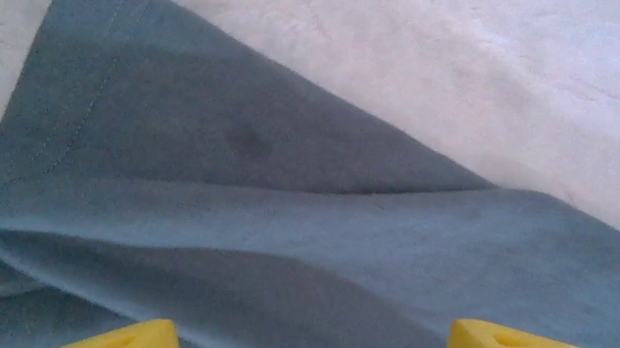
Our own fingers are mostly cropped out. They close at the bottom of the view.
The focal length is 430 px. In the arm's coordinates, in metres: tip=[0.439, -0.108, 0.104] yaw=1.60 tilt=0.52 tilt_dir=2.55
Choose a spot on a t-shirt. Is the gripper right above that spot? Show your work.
T-shirt: pixel (294, 232)
Going straight down, the gripper lands at: (250, 268)
Error right in the picture ≈ 0.016 m
Error up in the picture ≈ 0.014 m
Picture right, in the arm's axes = (cos(yaw), sin(yaw)) = (cos(1.60), sin(1.60)) = (-0.029, 1.000)
Picture up, in the arm's axes = (-sin(yaw), cos(yaw)) = (-1.000, -0.029)
Move = error right × picture right + error up × picture up = 0.016 × (-0.029, 1.000) + 0.014 × (-1.000, -0.029) = (-0.014, 0.016) m
New position = tip + move = (0.439, -0.108) + (-0.014, 0.016) = (0.425, -0.092) m
Distance to move = √((-0.014)² + 0.016²) = 0.021 m
Lined up (within 0.02 m)? 0.021 ≥ 0.02, so no
